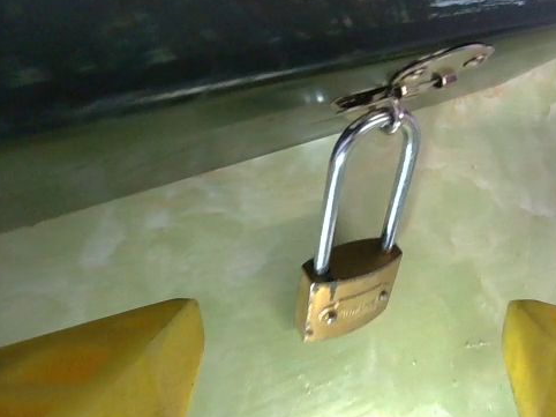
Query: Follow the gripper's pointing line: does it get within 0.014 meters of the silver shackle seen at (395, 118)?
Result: No
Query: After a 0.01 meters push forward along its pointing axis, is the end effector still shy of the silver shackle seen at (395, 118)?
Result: Yes
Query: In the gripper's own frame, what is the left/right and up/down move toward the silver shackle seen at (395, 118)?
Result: 0.009 meters to the right and 0.030 meters up
